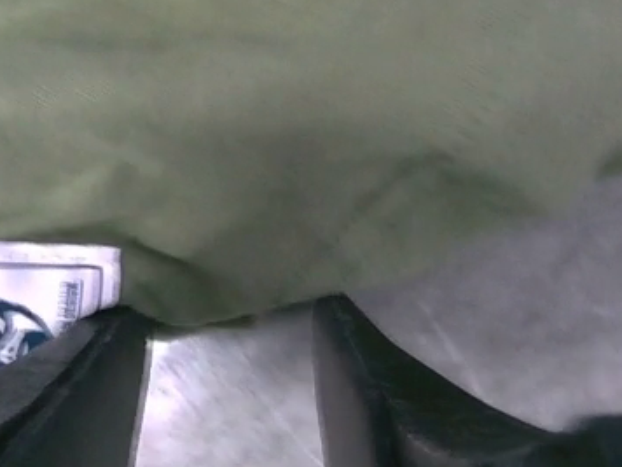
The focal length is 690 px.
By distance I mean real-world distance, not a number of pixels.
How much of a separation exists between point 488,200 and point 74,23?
0.09 m

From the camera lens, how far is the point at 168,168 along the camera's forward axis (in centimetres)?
13.6

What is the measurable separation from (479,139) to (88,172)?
0.253 ft

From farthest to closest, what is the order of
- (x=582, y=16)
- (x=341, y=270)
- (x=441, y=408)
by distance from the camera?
(x=341, y=270) → (x=582, y=16) → (x=441, y=408)

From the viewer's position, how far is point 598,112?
0.13 metres

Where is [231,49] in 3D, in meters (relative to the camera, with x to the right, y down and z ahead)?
(-0.015, -0.035, 0.130)

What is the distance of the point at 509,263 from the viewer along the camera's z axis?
147 mm

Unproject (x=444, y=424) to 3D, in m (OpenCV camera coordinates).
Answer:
(0.015, 0.021, 0.078)

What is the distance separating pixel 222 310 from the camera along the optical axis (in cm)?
14.9

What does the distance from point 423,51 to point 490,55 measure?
0.01 m

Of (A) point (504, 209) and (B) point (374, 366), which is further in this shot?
(A) point (504, 209)

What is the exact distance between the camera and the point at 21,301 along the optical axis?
5.08 inches

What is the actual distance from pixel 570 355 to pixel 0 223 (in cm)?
12.5

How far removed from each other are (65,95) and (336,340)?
2.85 inches

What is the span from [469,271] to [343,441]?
0.06 metres

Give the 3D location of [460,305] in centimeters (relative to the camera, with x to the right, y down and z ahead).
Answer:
(3.2, 1.5, 15.0)

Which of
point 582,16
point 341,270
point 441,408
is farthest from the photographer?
point 341,270

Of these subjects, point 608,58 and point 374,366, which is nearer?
point 374,366

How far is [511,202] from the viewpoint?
13.9 centimetres

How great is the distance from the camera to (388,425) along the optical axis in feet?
0.25

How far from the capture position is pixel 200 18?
0.13 m

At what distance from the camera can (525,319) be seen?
0.15 m
